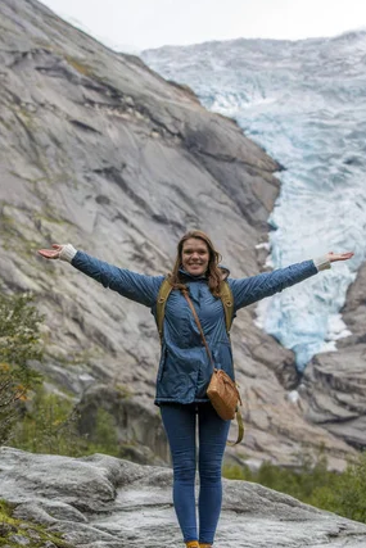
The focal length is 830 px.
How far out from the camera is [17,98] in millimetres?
78907

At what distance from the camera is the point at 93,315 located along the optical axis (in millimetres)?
61051

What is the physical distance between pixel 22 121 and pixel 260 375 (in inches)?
1247

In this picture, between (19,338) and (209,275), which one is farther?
(19,338)

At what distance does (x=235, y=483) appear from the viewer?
44.2 feet

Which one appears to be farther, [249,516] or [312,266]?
[249,516]

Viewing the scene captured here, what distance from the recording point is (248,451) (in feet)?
190

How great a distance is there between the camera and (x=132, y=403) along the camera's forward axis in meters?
44.6

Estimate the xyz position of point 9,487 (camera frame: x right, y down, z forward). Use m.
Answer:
(-2.26, 2.78, 10.87)

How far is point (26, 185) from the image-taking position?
230ft

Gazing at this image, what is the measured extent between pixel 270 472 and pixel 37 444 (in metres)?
24.8

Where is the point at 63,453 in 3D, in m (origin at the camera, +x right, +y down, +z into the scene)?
(-4.10, 6.18, 28.57)

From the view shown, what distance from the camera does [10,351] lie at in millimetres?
20943

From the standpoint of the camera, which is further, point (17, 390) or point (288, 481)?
point (288, 481)

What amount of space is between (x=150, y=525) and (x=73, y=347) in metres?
47.5

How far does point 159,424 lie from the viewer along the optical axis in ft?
148

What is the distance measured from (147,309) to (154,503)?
185 ft

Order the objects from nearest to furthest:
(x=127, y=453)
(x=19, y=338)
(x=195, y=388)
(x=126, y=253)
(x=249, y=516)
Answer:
(x=195, y=388) < (x=249, y=516) < (x=19, y=338) < (x=127, y=453) < (x=126, y=253)

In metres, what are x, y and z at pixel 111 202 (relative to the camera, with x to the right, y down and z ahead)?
(-6.61, -6.61, 76.76)

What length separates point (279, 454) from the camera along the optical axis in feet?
194

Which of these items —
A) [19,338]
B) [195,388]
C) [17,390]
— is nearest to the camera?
[195,388]

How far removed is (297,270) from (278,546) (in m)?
3.44

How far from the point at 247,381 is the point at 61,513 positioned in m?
58.2
